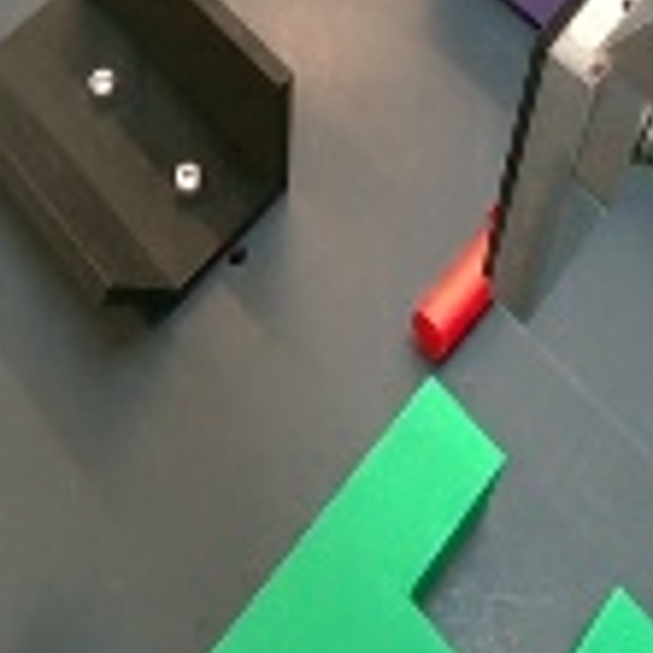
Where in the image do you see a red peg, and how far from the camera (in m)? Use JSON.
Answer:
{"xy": [461, 285], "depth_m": 0.320}

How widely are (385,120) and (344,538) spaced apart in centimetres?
14.7

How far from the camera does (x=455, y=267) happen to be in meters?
0.32

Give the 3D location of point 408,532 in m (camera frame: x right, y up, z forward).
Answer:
(0.023, -0.044, 0.272)

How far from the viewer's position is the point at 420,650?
10.19 inches

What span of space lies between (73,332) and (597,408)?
0.18 m

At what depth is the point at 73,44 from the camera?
367 mm

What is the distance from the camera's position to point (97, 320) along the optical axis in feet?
1.07

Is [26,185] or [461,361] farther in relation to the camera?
[461,361]

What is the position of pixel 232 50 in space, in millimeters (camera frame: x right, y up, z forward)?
(-33, 73, 319)

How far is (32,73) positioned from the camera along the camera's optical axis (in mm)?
360

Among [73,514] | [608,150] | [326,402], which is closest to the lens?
[608,150]

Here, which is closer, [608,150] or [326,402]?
[608,150]

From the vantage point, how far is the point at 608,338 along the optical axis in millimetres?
336

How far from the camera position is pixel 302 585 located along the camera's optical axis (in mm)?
264

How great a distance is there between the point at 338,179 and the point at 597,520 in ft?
0.43

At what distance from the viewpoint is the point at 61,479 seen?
0.30 m

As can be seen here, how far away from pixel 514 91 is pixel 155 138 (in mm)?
147

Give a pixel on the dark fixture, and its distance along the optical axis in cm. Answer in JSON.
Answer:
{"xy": [114, 132], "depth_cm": 35.1}
